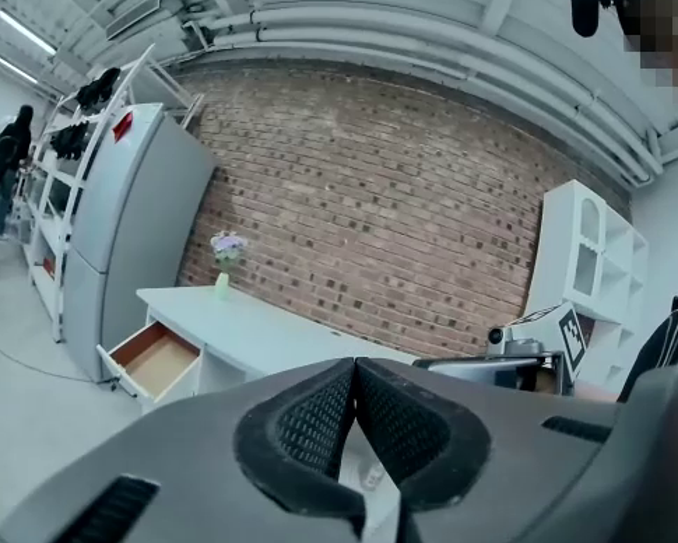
The scene depth at the spot at pixel [207, 221] is 1303 millimetres.
From where the picture was taken, the spot at pixel [459, 261] is about 1096 millimetres away.
The distance of the spot at pixel [312, 142] from the spot at pixel [207, 221] is about 886 millimetres.
The vector from the spot at pixel [236, 217] to the spot at pixel [443, 261] has a length of 1300 millimetres.
The distance between the camera and the spot at pixel [443, 261] comes out to 1108 millimetres.
